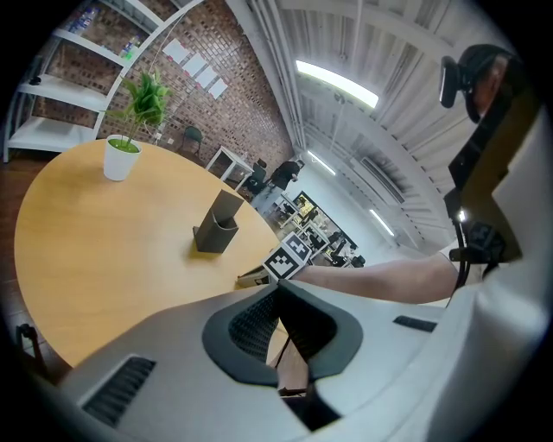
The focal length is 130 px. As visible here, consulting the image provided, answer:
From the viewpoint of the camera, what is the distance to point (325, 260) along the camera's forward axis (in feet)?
14.47

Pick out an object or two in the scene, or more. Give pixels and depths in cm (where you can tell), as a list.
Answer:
- grey pen holder (216, 225): 27.9 cm
- potted plant (120, 147)

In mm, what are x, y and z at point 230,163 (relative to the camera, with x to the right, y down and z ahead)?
(-1082, -1286, 2751)

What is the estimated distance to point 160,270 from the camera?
18.8cm

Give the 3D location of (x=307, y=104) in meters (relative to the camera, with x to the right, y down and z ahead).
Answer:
(0.649, -2.562, 2.288)

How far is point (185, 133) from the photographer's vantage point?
1354mm

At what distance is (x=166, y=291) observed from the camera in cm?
17.1

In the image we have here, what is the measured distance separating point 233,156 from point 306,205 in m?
2.72

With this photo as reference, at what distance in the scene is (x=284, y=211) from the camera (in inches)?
170.71

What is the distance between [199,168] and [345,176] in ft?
14.00

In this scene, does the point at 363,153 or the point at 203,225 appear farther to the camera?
the point at 363,153

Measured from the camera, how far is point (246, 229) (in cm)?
58.1

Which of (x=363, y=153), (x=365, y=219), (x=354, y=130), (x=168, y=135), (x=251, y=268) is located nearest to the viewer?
(x=251, y=268)

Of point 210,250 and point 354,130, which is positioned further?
point 354,130

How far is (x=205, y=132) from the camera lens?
1.75 metres

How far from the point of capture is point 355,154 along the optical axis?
2605 millimetres

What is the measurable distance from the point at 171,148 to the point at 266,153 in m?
2.49

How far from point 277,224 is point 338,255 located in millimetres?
2238
